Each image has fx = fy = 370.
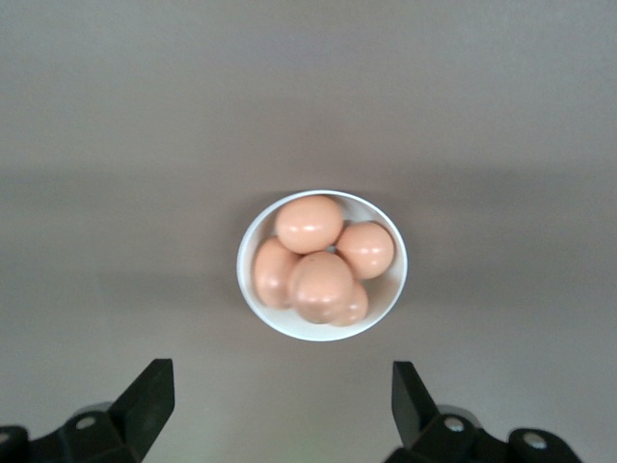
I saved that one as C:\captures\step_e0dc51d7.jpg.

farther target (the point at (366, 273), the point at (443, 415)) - The point at (366, 273).
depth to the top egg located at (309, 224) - 246 millimeters.
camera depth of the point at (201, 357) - 345 millimeters.
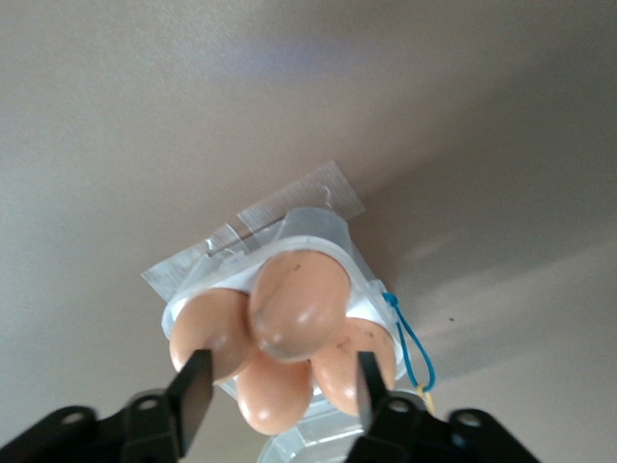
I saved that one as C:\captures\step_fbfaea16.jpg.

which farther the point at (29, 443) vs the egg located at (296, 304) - The egg located at (296, 304).
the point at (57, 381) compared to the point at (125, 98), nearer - The point at (125, 98).
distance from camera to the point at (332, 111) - 160 millimeters.
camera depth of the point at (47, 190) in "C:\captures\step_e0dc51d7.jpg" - 287 millimeters.
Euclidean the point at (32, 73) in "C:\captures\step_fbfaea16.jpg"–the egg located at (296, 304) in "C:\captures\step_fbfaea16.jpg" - 151 millimeters.
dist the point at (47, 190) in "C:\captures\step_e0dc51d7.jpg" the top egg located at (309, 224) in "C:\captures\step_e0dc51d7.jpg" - 210 millimeters.
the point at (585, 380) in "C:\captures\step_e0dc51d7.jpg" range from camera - 360 millimeters.
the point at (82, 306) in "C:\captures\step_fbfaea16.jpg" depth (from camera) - 230 millimeters.
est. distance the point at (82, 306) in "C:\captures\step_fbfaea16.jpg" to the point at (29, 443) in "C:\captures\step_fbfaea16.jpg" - 150 millimeters.
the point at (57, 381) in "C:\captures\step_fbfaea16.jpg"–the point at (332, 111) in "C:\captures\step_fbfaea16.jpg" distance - 276 millimeters.
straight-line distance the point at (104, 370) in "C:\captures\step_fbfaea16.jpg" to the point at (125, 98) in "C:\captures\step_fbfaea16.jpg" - 196 millimeters.
